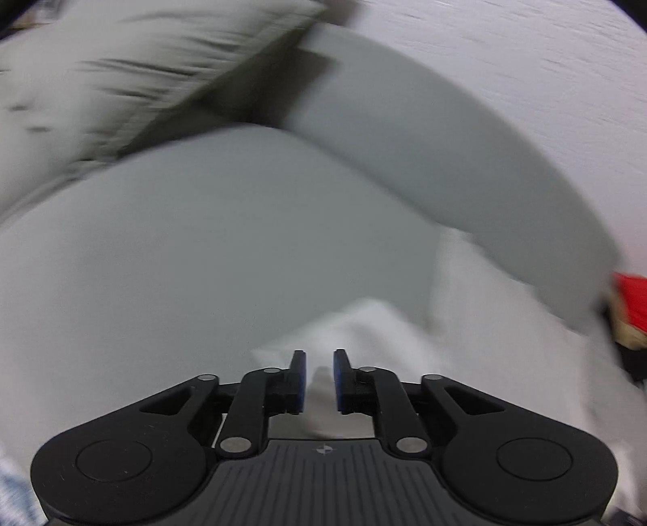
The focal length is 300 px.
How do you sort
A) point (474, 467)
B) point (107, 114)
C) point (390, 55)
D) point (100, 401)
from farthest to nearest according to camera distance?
point (390, 55), point (107, 114), point (100, 401), point (474, 467)

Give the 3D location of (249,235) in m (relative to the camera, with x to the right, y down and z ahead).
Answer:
(-0.083, -0.047, 0.289)

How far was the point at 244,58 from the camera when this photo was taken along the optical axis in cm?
35.6

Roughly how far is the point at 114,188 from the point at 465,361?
1.381ft

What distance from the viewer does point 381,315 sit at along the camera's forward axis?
294 millimetres

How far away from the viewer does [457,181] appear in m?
0.502

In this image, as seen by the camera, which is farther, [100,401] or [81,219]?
[81,219]

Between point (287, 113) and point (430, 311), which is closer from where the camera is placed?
point (430, 311)

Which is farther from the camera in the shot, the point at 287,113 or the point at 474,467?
the point at 287,113

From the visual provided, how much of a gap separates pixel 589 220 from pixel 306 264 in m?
0.601

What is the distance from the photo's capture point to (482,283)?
0.434 m

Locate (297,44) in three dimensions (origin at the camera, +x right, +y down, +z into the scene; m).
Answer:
(-0.073, -0.483, 0.469)

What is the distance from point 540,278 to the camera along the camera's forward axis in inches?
20.40

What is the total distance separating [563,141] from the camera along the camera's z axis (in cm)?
47.7

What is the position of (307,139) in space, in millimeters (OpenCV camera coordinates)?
(-48, -271, 526)

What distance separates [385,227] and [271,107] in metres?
0.346

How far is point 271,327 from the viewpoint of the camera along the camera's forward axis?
0.758 ft

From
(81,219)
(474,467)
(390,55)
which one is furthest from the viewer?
(390,55)

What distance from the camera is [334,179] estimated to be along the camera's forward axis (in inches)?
17.76

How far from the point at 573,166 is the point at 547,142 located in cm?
8.7

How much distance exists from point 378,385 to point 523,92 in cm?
70.3

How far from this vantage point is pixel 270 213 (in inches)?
12.93

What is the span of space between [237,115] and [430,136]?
371mm
